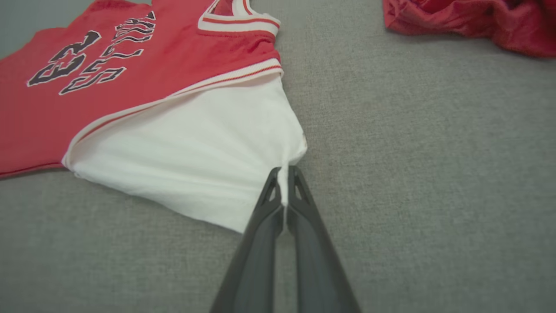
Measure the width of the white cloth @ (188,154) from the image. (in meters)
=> 0.124 meters
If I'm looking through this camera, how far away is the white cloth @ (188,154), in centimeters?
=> 13.9 centimeters
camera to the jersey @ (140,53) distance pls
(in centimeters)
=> 21.0 centimeters
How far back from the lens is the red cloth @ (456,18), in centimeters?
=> 16.1 centimeters
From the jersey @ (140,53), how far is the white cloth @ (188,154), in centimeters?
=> 14.6 centimeters
